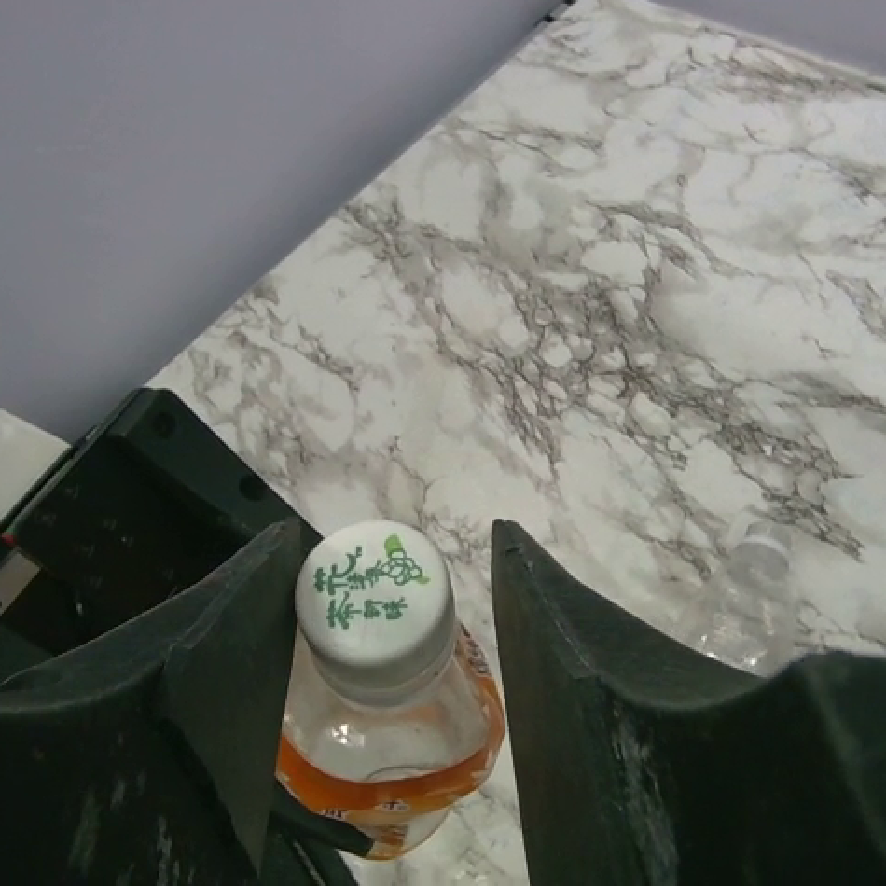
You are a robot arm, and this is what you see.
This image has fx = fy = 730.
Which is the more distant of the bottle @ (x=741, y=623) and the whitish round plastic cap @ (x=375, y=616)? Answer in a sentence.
Out of the bottle @ (x=741, y=623) and the whitish round plastic cap @ (x=375, y=616), the one further from the camera is the bottle.
